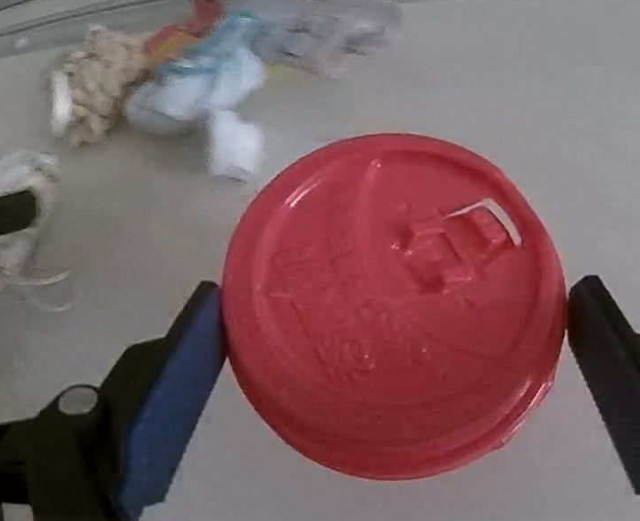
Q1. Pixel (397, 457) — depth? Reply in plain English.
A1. The distance from the camera to pixel (397, 457) comes out to 10.4 cm.

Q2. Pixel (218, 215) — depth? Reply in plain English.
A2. The distance from the camera to pixel (218, 215) comes out to 24.5 cm.

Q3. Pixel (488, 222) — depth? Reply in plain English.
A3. The distance from the camera to pixel (488, 222) comes out to 12.1 cm.

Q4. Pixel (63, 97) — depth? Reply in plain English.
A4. The distance from the camera to pixel (63, 97) comes out to 27.3 cm.

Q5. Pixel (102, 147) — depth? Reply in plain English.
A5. The distance from the camera to pixel (102, 147) comes out to 29.5 cm.

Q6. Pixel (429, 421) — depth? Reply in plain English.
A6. The distance from the camera to pixel (429, 421) comes out to 10.5 cm.

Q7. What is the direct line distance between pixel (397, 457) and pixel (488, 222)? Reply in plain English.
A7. Between pixel (397, 457) and pixel (488, 222), the distance is 5.6 cm.

